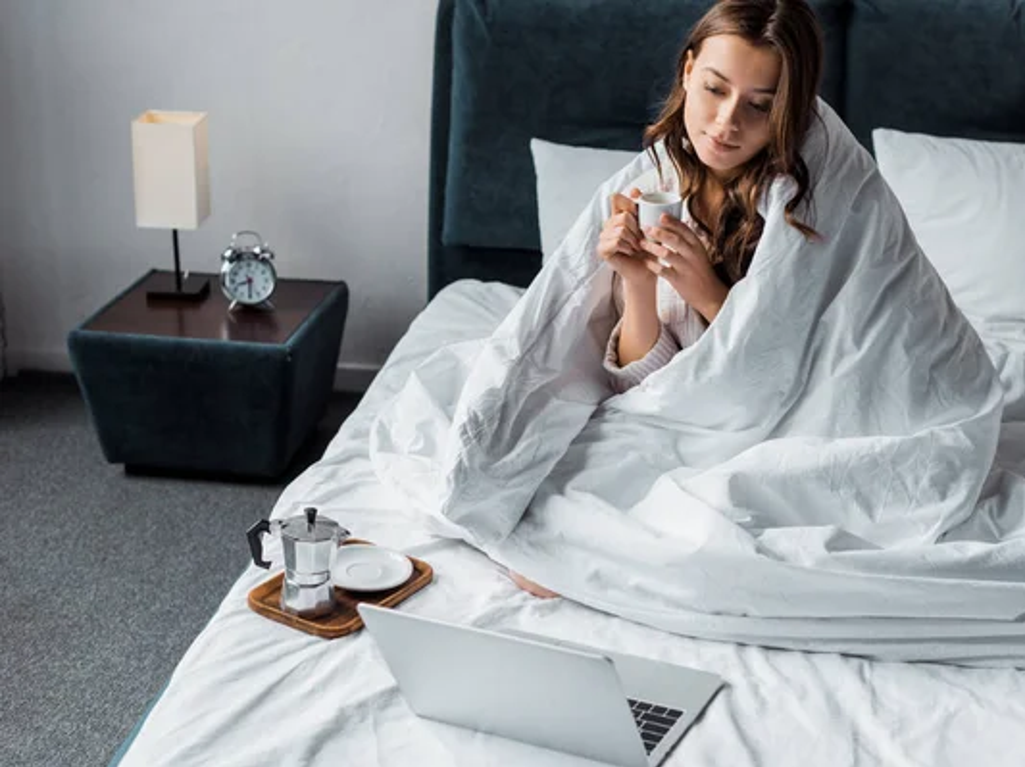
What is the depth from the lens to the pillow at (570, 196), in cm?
313.7
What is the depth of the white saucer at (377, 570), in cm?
196.0
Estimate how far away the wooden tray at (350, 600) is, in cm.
187.4
